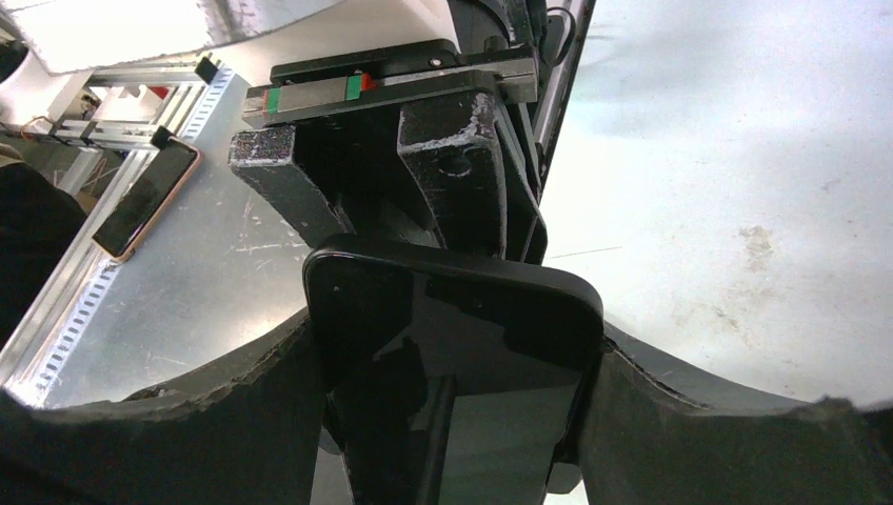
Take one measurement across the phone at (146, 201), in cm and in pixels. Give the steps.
Real size ≈ 16.4 cm
Endpoints: (107, 252), (190, 145)
Apparent size = √((190 - 107)² + (252 - 145)²) = 135 px
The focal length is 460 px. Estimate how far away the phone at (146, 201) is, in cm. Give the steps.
Distance from the camera = focal length × real size / apparent size = 460 × 16.4 / 135 = 55.9 cm
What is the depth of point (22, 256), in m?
0.673
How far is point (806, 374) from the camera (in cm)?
27.9
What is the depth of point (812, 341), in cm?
28.5
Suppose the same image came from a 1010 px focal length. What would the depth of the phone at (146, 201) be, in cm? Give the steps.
Distance from the camera = focal length × real size / apparent size = 1010 × 16.4 / 135 = 122.7 cm
